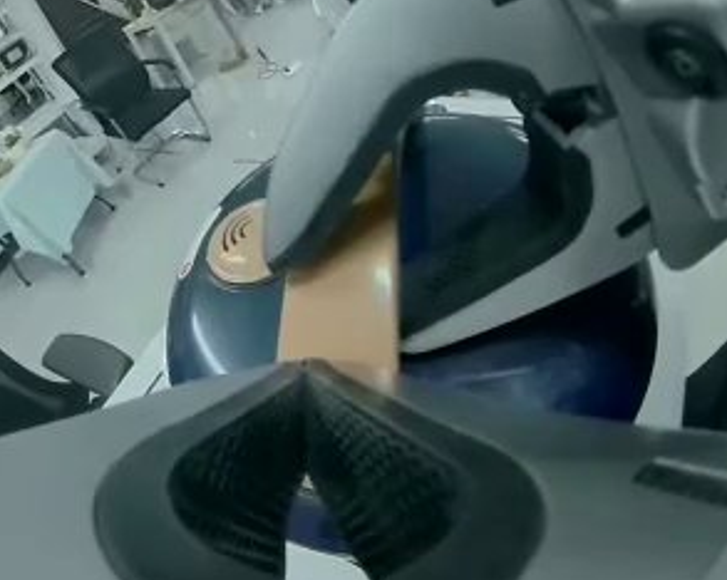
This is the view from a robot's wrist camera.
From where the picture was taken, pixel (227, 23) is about 247 centimetres away.
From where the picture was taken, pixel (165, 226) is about 189 centimetres away.
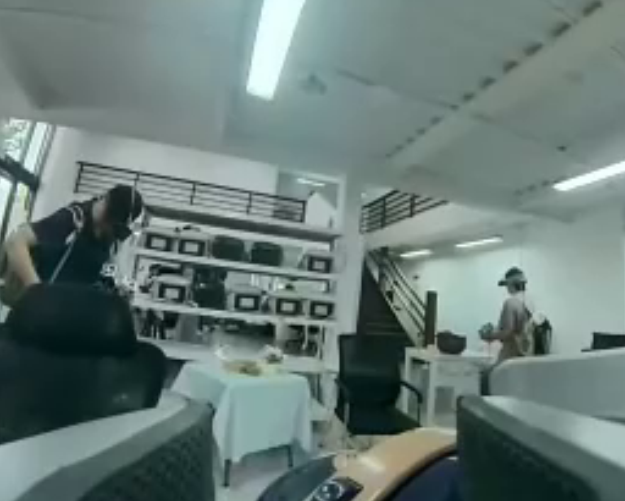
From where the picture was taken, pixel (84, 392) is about 89 centimetres away.
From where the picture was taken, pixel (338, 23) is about 205 centimetres away.
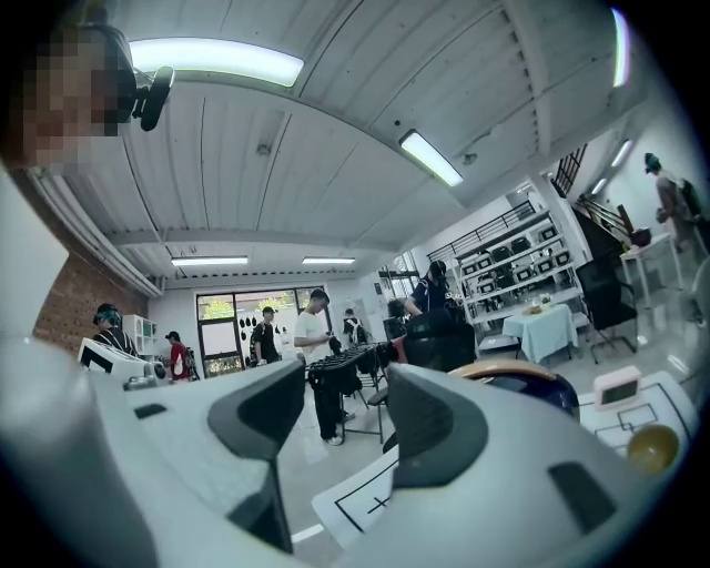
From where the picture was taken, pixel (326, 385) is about 116 centimetres away.
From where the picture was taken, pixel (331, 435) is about 140 centimetres away.
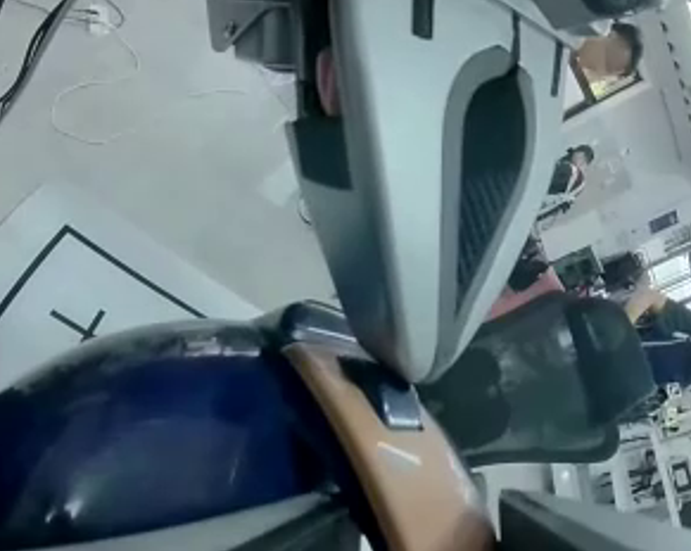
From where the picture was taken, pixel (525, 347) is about 94 centimetres away.
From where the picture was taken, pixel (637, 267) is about 439 centimetres away.
